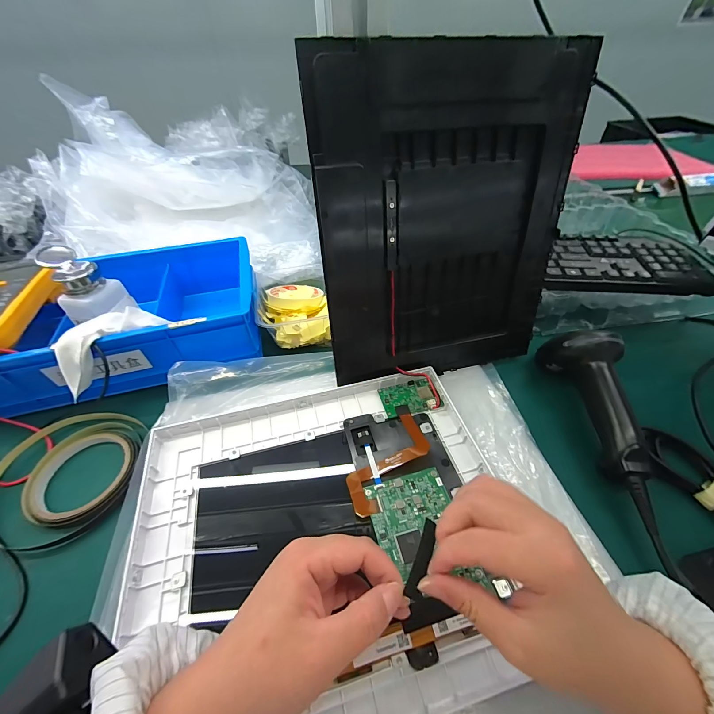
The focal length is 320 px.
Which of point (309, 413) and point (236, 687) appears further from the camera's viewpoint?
point (309, 413)

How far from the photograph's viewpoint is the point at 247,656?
136 mm

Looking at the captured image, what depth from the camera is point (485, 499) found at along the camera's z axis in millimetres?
173

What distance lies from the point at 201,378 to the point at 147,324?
0.082m

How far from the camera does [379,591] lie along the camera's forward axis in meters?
0.164

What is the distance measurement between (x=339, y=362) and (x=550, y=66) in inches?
11.95

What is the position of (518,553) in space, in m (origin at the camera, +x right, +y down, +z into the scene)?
(0.075, 0.091, 0.147)

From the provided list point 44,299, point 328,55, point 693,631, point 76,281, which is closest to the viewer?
point 693,631

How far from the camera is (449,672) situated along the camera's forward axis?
209 mm

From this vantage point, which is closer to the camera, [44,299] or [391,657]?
[391,657]

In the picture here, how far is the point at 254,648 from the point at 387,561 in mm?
73

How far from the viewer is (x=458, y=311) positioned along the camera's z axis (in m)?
0.349

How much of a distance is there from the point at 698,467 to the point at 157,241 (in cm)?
78.0

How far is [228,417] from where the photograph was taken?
1.102 ft

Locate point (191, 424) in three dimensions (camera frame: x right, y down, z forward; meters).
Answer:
(-0.169, 0.069, 0.325)

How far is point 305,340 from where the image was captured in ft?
1.371

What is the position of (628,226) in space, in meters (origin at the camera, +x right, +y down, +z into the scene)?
(0.498, -0.239, 0.581)

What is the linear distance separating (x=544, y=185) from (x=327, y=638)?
37.8 cm

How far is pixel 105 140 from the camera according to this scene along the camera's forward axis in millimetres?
490

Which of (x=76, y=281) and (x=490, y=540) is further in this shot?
(x=76, y=281)

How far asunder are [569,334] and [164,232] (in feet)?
2.143

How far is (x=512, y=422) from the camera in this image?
1.106 ft

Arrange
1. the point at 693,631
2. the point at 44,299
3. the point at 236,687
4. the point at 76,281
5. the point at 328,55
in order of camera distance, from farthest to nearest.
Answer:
the point at 44,299, the point at 76,281, the point at 328,55, the point at 693,631, the point at 236,687
